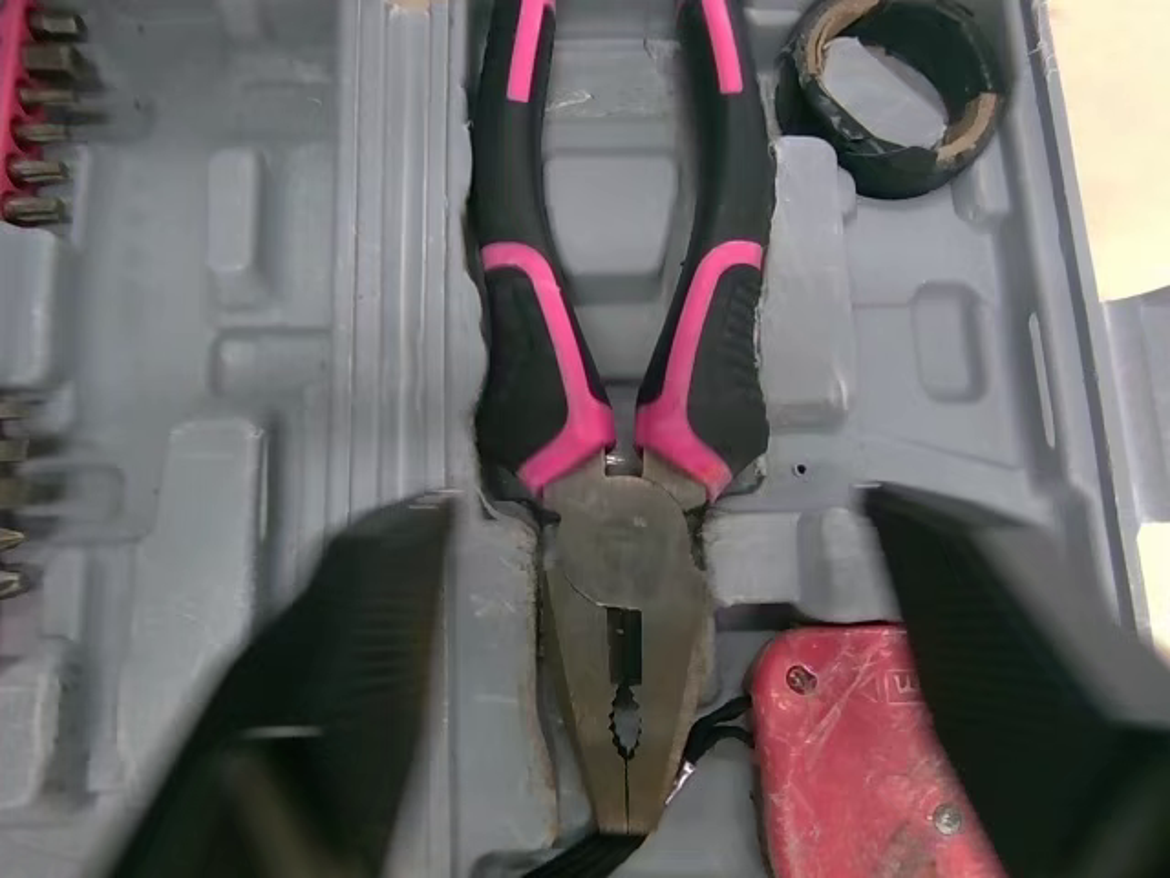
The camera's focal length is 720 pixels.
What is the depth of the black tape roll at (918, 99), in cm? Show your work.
Real size ≈ 4.6 cm
Endpoints: (776, 99), (1006, 99)
Size in pixels = 1006 − 776 = 230 px
Depth = focal length × real size / size in pixels = 720 × 4.6 / 230 = 14.4 cm
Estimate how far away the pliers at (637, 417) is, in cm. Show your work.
Real size ≈ 4.9 cm
Endpoints: (476, 417), (765, 417)
Size in pixels = 765 − 476 = 289 px
Depth = focal length × real size / size in pixels = 720 × 4.9 / 289 = 12.2 cm
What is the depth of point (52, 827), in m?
0.11
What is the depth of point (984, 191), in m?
0.14
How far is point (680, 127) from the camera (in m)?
0.14
